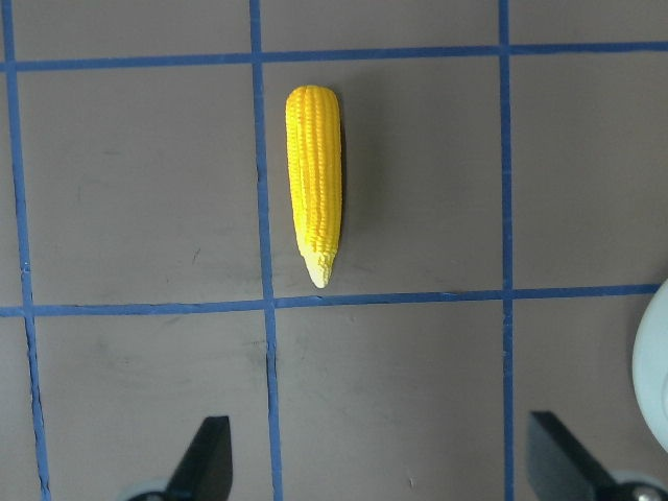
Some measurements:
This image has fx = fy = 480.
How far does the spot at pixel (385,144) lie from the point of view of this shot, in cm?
48 cm
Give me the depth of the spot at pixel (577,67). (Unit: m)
0.47 m
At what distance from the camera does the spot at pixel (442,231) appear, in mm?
483 mm
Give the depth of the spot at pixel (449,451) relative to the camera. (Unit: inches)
20 in
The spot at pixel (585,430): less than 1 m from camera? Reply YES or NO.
YES
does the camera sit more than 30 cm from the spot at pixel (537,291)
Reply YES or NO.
YES
